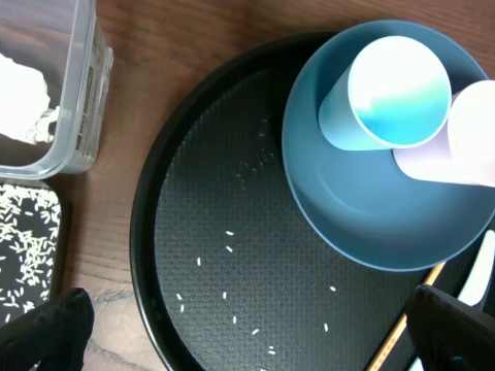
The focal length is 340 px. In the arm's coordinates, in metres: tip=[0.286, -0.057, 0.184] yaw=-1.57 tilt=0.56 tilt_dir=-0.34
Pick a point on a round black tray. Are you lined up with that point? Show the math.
Round black tray: pixel (212, 190)
Where the gripper would land: (204, 240)
Gap right in the image ≈ 0.006 m
Gap up in the image ≈ 0.042 m
Image right, in the arm's axes = (cos(yaw), sin(yaw)) = (cos(-1.57), sin(-1.57)) = (0.001, -1.000)
Image up, in the arm's axes = (-sin(yaw), cos(yaw)) = (1.000, 0.001)
Move = gap right * image right + gap up * image up = 0.006 * (0.001, -1.000) + 0.042 * (1.000, 0.001) = (0.042, -0.006) m
Target = tip + move = (0.286, -0.057) + (0.042, -0.006) = (0.328, -0.063) m
Distance to move = sqrt(0.042^2 + (-0.006)^2) = 0.042 m
Lined up (within 0.02 m)? 0.042 >= 0.02, so no
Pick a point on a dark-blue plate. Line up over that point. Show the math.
Dark-blue plate: pixel (398, 222)
Where the gripper would land: (204, 240)
Gap right in the image ≈ 0.174 m
Gap up in the image ≈ 0.015 m
Image right, in the arm's axes = (cos(yaw), sin(yaw)) = (cos(-1.57), sin(-1.57)) = (0.001, -1.000)
Image up, in the arm's axes = (-sin(yaw), cos(yaw)) = (1.000, 0.001)
Move = gap right * image right + gap up * image up = 0.174 * (0.001, -1.000) + 0.015 * (1.000, 0.001) = (0.015, -0.174) m
Target = tip + move = (0.286, -0.057) + (0.015, -0.174) = (0.301, -0.231) m
Distance to move = sqrt(0.015^2 + (-0.174)^2) = 0.175 m
Lined up to begin with (within 0.02 m)? 0.175 >= 0.02, so no
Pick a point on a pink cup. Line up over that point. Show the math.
Pink cup: pixel (481, 153)
Where the gripper would land: (204, 240)
Gap right in the image ≈ 0.187 m
Gap up in the image ≈ 0.067 m
Image right, in the arm's axes = (cos(yaw), sin(yaw)) = (cos(-1.57), sin(-1.57)) = (0.001, -1.000)
Image up, in the arm's axes = (-sin(yaw), cos(yaw)) = (1.000, 0.001)
Move = gap right * image right + gap up * image up = 0.187 * (0.001, -1.000) + 0.067 * (1.000, 0.001) = (0.067, -0.187) m
Target = tip + move = (0.286, -0.057) + (0.067, -0.187) = (0.353, -0.244) m
Distance to move = sqrt(0.067^2 + (-0.187)^2) = 0.199 m
Lined up to begin with (within 0.02 m)? 0.199 >= 0.02, so no
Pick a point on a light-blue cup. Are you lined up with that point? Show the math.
Light-blue cup: pixel (385, 108)
Where the gripper would land: (204, 240)
Gap right in the image ≈ 0.138 m
Gap up in the image ≈ 0.107 m
Image right, in the arm's axes = (cos(yaw), sin(yaw)) = (cos(-1.57), sin(-1.57)) = (0.001, -1.000)
Image up, in the arm's axes = (-sin(yaw), cos(yaw)) = (1.000, 0.001)
Move = gap right * image right + gap up * image up = 0.138 * (0.001, -1.000) + 0.107 * (1.000, 0.001) = (0.107, -0.138) m
Target = tip + move = (0.286, -0.057) + (0.107, -0.138) = (0.393, -0.195) m
Distance to move = sqrt(0.107^2 + (-0.138)^2) = 0.175 m
Lined up (within 0.02 m)? 0.175 >= 0.02, so no
